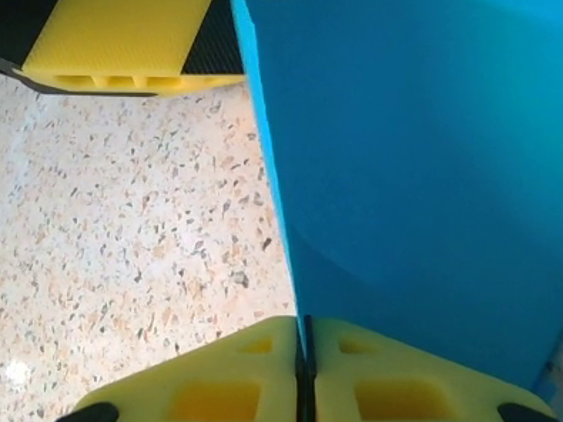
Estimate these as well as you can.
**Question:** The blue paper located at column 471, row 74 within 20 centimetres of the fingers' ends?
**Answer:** yes

